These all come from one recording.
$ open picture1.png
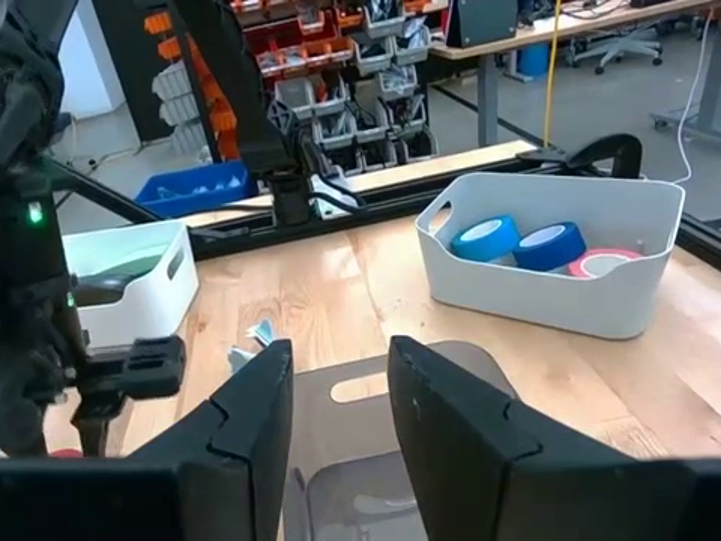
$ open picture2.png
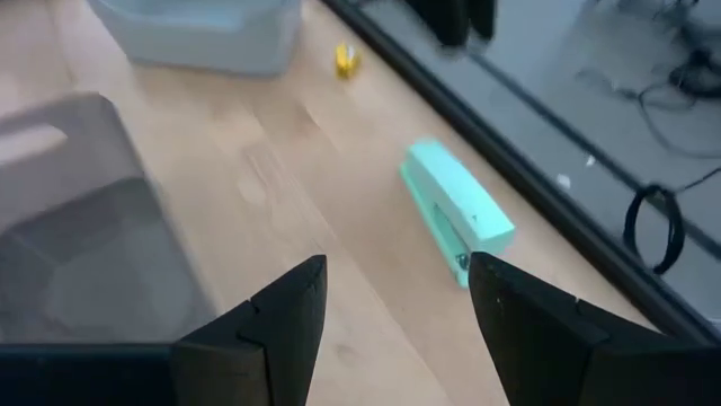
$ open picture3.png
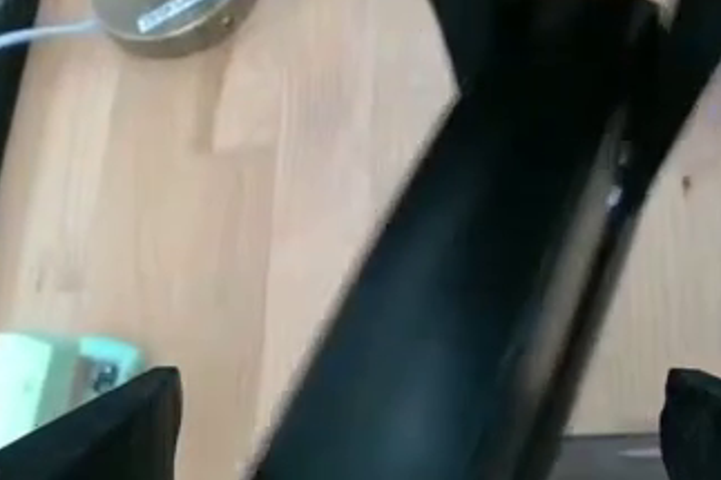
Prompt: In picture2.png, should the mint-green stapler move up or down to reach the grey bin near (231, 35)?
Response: Up

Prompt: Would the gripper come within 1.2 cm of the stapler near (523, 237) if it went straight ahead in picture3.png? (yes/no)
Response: No

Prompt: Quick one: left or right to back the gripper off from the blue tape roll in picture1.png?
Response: Left

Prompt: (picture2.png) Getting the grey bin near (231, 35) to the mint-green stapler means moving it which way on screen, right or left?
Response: Right

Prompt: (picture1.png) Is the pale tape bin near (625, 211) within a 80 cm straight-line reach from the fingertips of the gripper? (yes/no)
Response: Yes

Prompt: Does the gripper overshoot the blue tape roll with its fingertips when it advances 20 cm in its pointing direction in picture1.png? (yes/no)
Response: No

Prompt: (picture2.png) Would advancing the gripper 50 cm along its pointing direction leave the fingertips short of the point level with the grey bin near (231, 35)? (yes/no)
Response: No

